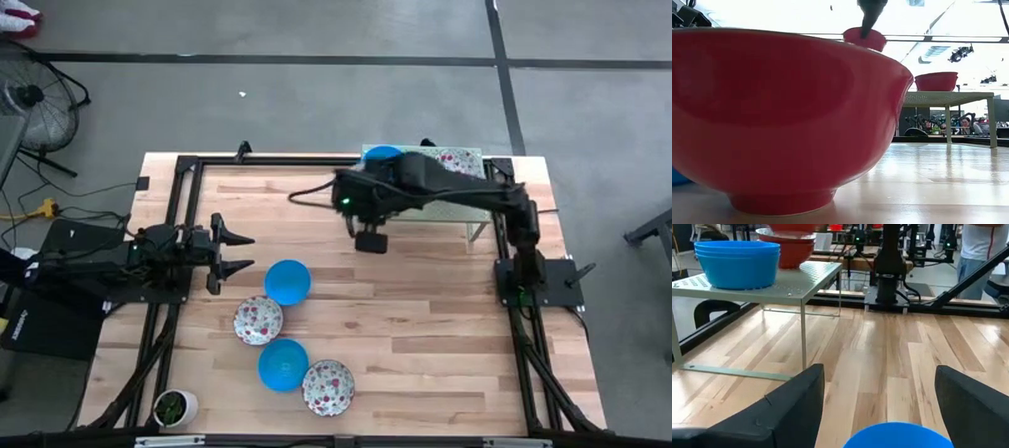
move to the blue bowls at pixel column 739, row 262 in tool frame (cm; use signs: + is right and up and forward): (-18, 3, 27)
